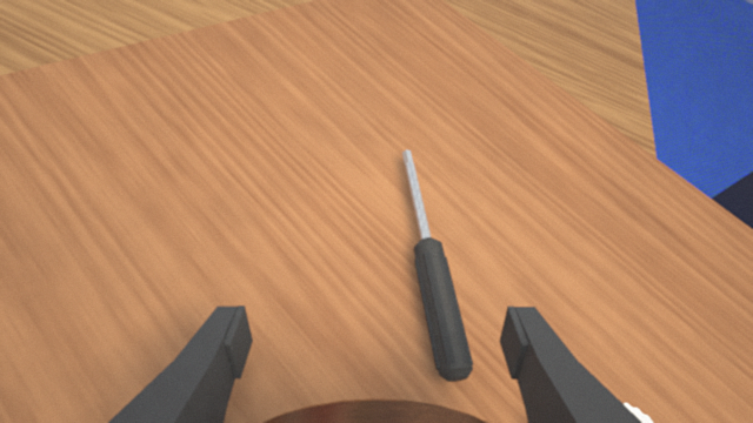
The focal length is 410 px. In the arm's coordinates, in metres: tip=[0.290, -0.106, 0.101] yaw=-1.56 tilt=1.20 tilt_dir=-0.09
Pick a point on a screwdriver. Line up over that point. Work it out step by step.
Screwdriver: at (438, 294)
Spot straight below the gripper: (350, 358)
Error right in the picture ≈ 0.036 m
Error up in the picture ≈ 0.028 m
Picture right, in the arm's axes = (cos(yaw), sin(yaw)) = (cos(-1.56), sin(-1.56)) = (0.011, -1.000)
Picture up, in the arm's axes = (-sin(yaw), cos(yaw)) = (1.000, 0.011)
Move = error right · picture right + error up · picture up = 0.036 · (0.011, -1.000) + 0.028 · (1.000, 0.011) = (0.028, -0.036) m
Goal = tip + move = (0.290, -0.106) + (0.028, -0.036) = (0.318, -0.142) m
Length of the move = √(0.028² + (-0.036)²) = 0.046 m
Lined up before moving (within 0.02 m)? 0.046 ≥ 0.02, so no
